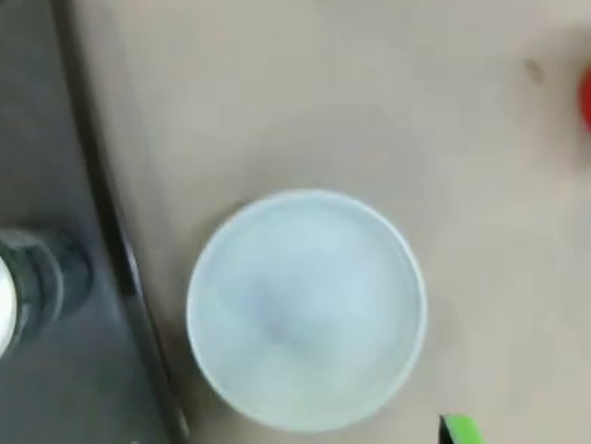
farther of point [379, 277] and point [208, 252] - Point [379, 277].
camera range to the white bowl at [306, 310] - 30 cm.
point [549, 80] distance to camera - 31 cm.
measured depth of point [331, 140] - 30 cm.
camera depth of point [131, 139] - 29 cm.
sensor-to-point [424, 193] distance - 30 cm.
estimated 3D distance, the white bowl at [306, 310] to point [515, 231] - 13 cm.
